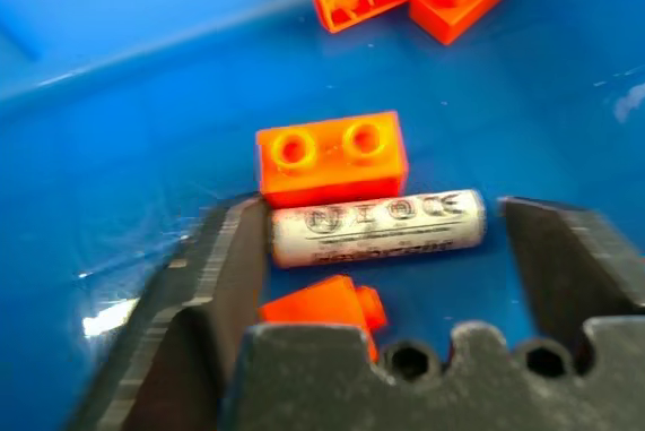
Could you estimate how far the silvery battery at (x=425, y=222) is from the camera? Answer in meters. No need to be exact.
~0.10 meters
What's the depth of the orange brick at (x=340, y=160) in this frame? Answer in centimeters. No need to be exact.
~10 centimeters
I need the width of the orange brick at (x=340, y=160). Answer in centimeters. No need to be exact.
~2 centimeters
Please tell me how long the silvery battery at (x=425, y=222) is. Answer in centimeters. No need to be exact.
~5 centimeters
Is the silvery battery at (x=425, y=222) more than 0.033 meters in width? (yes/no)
No
